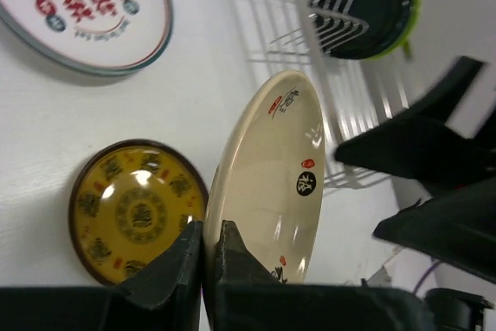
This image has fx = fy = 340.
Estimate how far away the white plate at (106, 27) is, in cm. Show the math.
Real size ~ 15.0 cm
Opposite edges: (9, 27), (171, 27)
Size in pixels = 171 - 9 = 162 px
Distance = focal length * real size / size in pixels = 340 * 15.0 / 162 = 31.5 cm
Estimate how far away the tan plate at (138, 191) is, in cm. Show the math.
Real size ~ 13.5 cm
Opposite edges: (75, 248), (184, 158)
Size in pixels = sqrt((184 - 75)**2 + (248 - 158)**2) = 141 px
Distance = focal length * real size / size in pixels = 340 * 13.5 / 141 = 32.6 cm
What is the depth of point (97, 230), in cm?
29.0
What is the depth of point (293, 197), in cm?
22.6
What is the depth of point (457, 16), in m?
0.610
